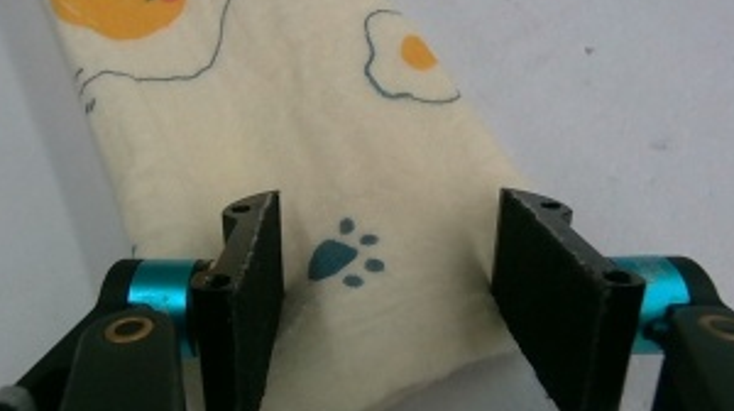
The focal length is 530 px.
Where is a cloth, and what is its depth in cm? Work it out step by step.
Position in the image: (265, 84)
Edge pixels: (120, 203), (454, 84)
Span in the image = √((454 − 120)² + (203 − 84)²) = 355 px
True span ≈ 8.0 cm
Depth = focal length × true span / span in the image = 530 × 8.0 / 355 = 11.9 cm
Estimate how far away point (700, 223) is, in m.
0.114
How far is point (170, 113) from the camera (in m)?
0.125
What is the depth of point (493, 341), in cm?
9.2
